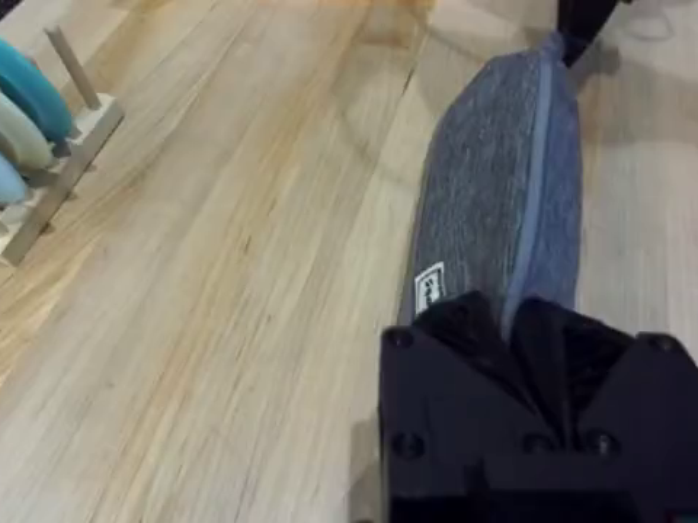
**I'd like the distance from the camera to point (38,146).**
Around 28.1 cm.

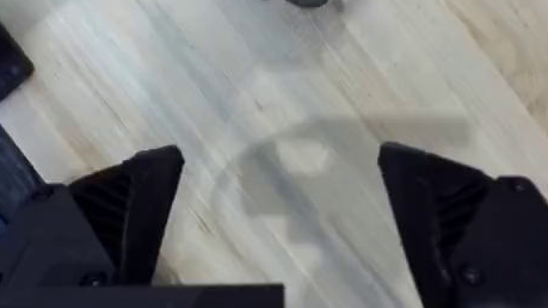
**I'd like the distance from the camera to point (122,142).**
Around 47.0 cm.

